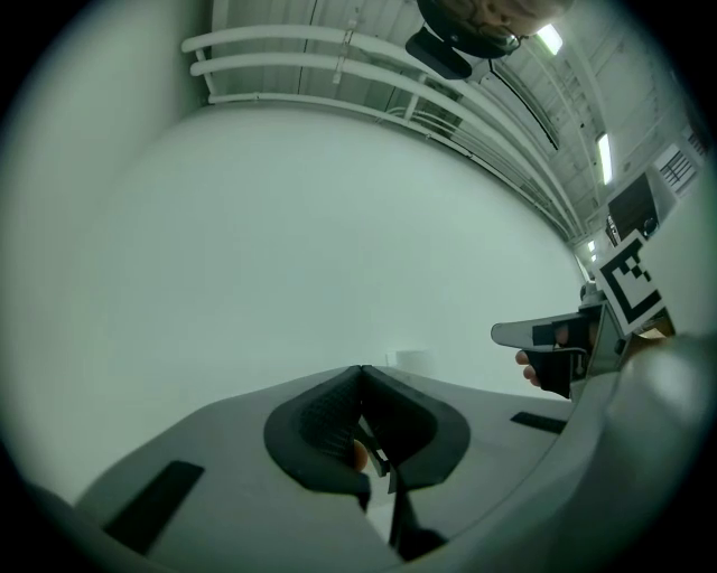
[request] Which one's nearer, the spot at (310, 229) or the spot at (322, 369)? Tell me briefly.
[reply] The spot at (322, 369) is closest.
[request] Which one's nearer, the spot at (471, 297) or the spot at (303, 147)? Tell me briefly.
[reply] The spot at (471, 297) is closest.
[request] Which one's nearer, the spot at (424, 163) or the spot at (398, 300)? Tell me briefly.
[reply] The spot at (398, 300) is closest.
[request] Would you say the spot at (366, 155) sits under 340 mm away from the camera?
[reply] no
